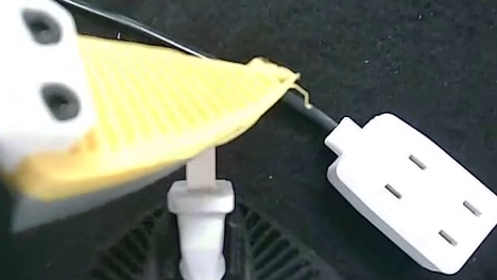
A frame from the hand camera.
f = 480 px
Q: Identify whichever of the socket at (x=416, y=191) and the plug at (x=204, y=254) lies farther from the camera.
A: The socket
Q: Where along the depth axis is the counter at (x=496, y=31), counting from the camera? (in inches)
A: About 6.9 in
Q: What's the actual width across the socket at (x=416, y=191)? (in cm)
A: About 3.2 cm
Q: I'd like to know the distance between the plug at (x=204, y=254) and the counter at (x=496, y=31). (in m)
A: About 0.136 m
